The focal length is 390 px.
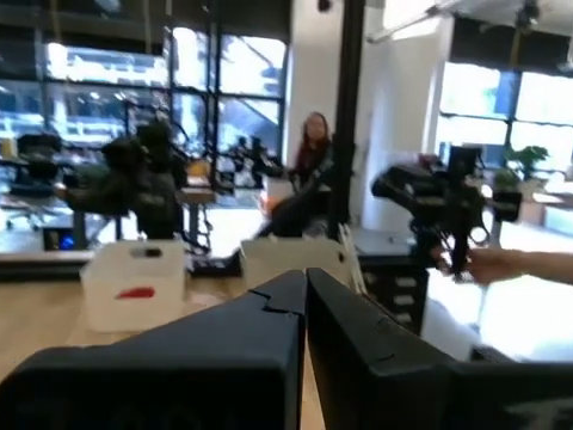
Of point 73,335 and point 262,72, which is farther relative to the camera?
point 262,72

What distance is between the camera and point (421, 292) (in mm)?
909

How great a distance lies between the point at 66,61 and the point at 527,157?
480.6 centimetres

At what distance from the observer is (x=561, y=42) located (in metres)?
4.700

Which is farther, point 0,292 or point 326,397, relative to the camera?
point 0,292

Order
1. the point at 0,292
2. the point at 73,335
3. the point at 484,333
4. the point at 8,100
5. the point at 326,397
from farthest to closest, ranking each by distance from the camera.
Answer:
the point at 8,100
the point at 484,333
the point at 0,292
the point at 73,335
the point at 326,397

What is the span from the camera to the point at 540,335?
260.1 centimetres

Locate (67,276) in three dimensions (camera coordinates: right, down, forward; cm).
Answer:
(-40.8, 11.4, 69.5)

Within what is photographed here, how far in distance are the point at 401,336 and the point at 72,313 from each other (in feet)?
2.054

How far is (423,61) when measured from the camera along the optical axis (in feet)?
13.939

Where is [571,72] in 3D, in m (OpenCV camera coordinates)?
(3.381, -1.698, 4.742)

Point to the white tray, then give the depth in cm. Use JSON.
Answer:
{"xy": [137, 284], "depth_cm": 51.9}

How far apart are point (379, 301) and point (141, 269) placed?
52.1 centimetres

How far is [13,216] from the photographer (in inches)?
135.83

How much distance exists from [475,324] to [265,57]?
122.49 inches

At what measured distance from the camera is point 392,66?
433.7cm

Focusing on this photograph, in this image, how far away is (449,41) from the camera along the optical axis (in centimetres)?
423.5

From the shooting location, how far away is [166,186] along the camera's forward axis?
1.916 ft
